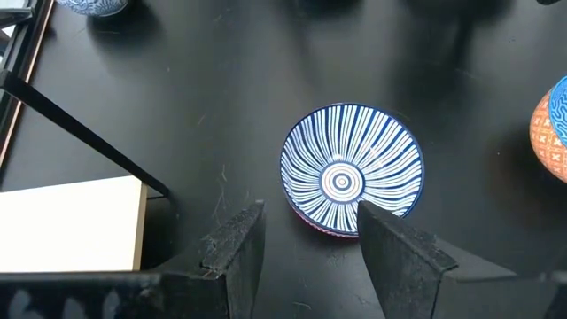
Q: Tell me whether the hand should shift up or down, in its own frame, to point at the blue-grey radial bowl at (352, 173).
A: down
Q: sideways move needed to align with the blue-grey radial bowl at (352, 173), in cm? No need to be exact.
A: right 5
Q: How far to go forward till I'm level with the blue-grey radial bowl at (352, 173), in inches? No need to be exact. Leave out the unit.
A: 7
